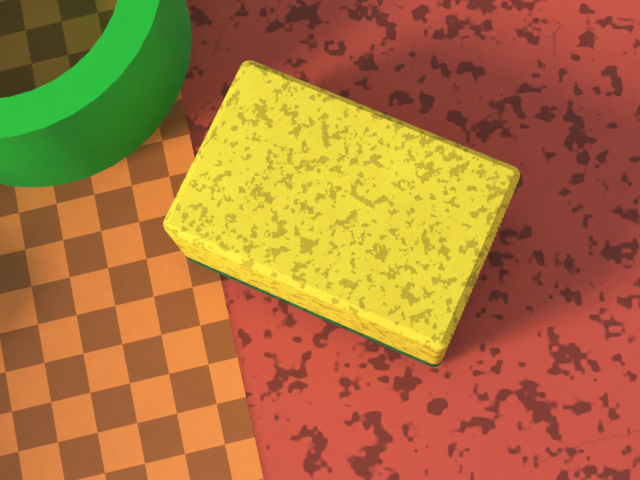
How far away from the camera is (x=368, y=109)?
316 millimetres

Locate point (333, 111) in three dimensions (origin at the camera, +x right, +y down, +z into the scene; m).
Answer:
(0.004, -0.037, 0.315)

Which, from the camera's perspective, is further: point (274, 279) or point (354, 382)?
point (354, 382)

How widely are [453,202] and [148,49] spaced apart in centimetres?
10.0

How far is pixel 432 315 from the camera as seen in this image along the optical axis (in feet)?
0.982

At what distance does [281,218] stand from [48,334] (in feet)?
0.299

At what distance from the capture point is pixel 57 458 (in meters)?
0.337

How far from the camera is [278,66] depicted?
364mm

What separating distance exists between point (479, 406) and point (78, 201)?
0.143m

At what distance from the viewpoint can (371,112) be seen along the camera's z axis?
31.5cm

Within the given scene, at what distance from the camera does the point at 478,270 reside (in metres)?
0.303

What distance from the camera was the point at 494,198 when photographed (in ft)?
1.004

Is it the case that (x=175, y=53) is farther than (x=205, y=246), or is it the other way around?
(x=175, y=53)

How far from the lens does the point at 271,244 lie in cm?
30.7

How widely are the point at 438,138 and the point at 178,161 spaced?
92mm

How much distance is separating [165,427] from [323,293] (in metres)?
0.073

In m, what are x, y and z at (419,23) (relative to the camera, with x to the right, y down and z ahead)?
(0.033, -0.072, 0.364)

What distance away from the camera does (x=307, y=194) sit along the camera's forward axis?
0.310m

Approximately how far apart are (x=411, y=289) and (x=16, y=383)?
13.1 centimetres

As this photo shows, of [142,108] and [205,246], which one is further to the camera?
[142,108]

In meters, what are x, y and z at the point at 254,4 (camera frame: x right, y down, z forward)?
(-0.022, -0.079, 0.370)
